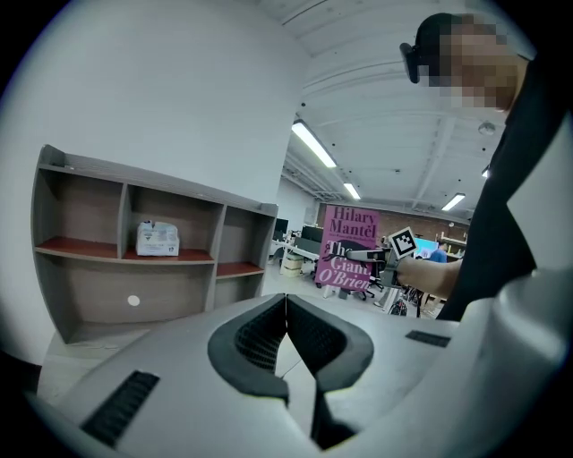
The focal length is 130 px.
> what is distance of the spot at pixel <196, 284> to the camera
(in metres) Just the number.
0.515
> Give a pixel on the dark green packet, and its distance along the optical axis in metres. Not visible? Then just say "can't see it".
can't see it
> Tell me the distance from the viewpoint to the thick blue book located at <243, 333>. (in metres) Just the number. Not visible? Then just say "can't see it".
can't see it
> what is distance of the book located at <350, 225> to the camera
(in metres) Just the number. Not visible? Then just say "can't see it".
0.387
